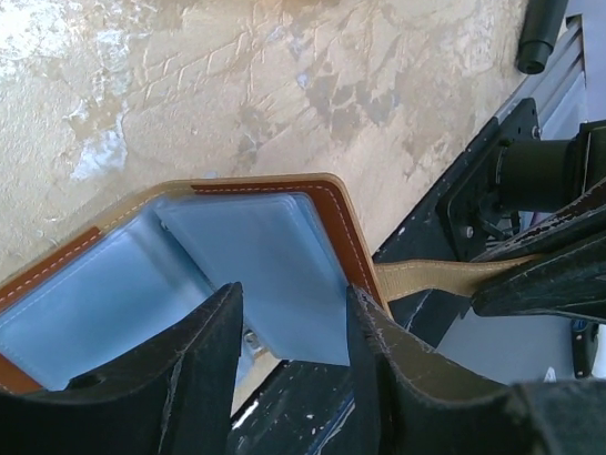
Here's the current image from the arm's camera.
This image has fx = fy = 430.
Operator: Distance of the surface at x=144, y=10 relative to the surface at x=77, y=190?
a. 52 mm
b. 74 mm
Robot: b.
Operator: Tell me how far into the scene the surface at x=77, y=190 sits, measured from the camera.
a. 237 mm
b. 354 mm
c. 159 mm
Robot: c.
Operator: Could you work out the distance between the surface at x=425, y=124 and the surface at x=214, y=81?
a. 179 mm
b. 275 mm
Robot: a.
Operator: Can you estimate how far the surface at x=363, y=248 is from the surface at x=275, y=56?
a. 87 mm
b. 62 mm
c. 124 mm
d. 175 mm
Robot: c.
